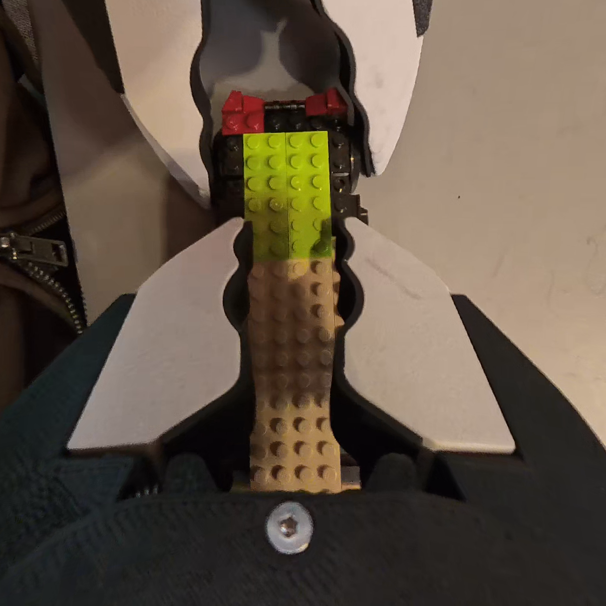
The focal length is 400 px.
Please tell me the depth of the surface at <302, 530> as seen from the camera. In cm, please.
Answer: 5.5 centimeters
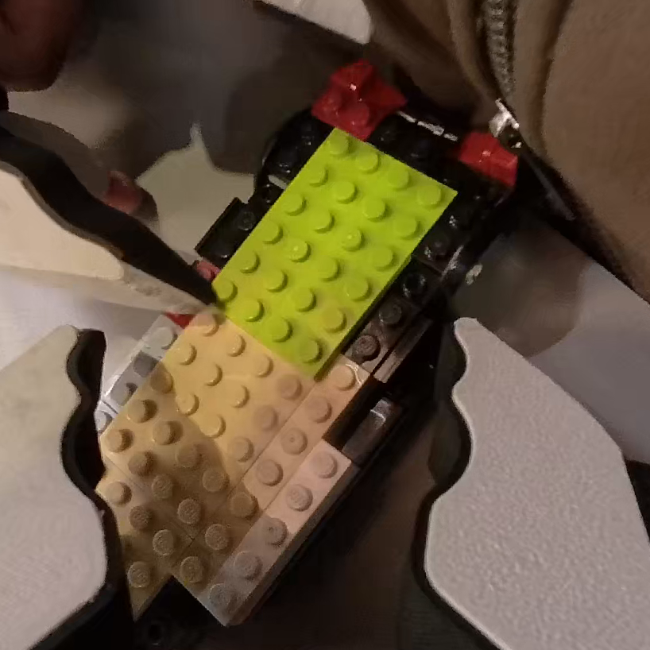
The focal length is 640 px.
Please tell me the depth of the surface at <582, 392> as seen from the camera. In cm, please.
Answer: 14.2 centimeters
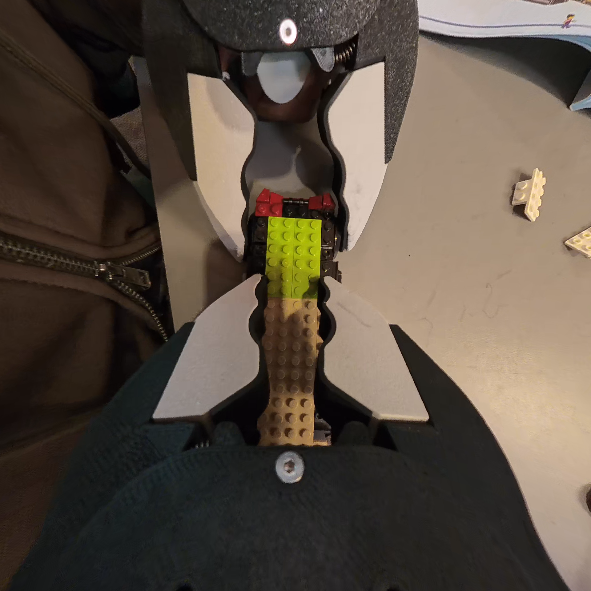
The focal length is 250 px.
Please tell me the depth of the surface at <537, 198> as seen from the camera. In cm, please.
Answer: 16.9 centimeters
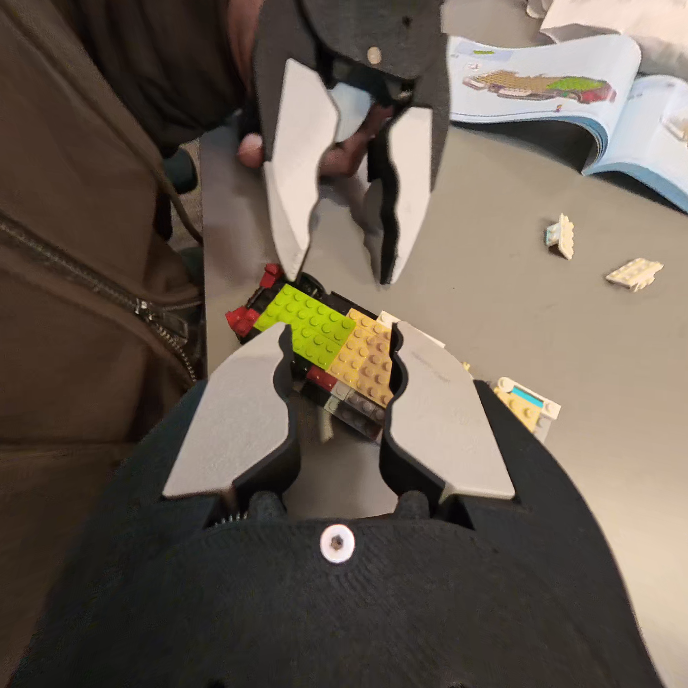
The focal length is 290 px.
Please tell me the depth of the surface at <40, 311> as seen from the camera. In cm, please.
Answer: 11.6 centimeters
